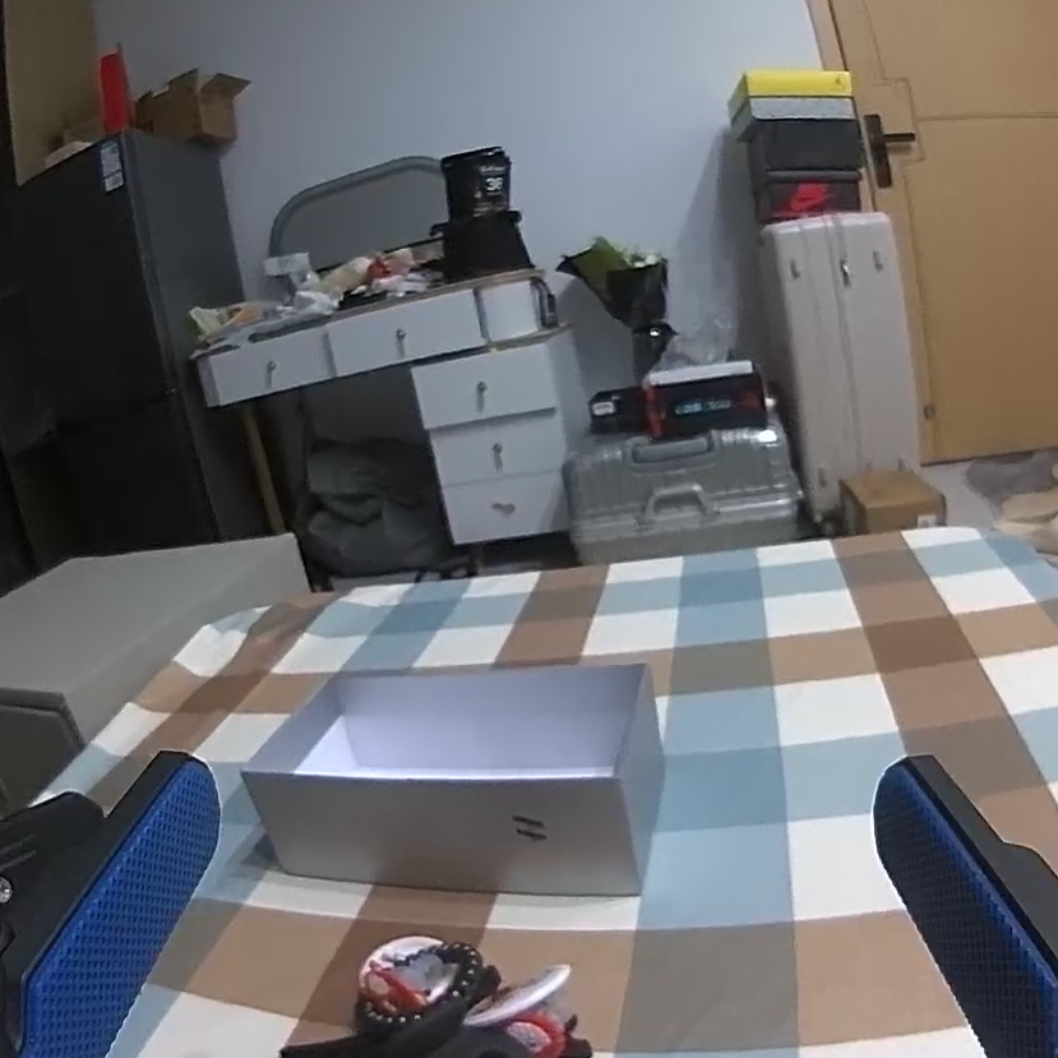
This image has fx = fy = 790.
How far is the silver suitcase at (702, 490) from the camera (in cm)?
162.9
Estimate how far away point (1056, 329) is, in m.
1.952
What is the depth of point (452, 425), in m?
1.905
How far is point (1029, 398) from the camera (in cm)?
204.1
